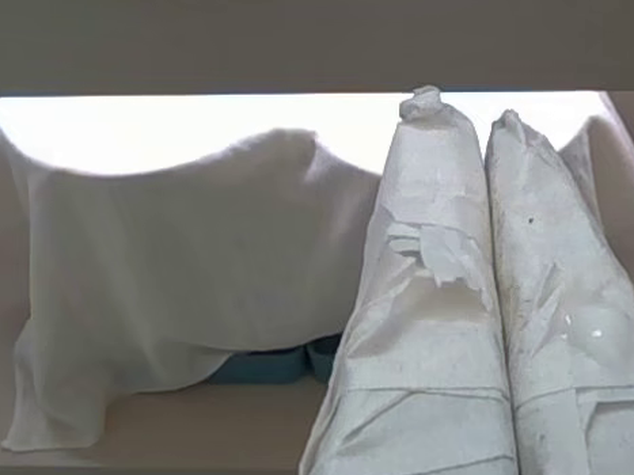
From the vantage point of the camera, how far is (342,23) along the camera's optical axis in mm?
445

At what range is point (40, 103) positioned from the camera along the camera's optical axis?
731 millimetres

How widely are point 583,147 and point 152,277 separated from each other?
364mm

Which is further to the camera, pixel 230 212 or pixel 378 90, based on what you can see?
pixel 230 212

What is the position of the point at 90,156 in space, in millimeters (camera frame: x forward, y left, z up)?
(704, 177, 64)

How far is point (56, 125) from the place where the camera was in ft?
2.367

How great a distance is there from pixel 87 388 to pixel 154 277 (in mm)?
139

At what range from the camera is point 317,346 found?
799 mm

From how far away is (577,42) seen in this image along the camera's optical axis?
0.440 metres

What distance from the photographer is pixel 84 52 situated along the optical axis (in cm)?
47.7

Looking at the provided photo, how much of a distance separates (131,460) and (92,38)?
44.3 cm

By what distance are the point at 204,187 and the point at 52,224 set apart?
0.131 metres

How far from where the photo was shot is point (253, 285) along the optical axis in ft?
2.415

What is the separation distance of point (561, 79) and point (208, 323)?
411 millimetres

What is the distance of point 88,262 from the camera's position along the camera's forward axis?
0.739m

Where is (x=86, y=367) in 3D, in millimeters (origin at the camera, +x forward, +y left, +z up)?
(797, 201, -113)

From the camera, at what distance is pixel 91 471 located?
79.7 centimetres

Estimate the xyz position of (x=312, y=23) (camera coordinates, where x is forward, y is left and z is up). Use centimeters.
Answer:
(44.7, 0.2, 11.0)

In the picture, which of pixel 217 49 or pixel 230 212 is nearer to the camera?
pixel 217 49

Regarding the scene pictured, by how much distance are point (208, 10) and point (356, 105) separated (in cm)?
25.0
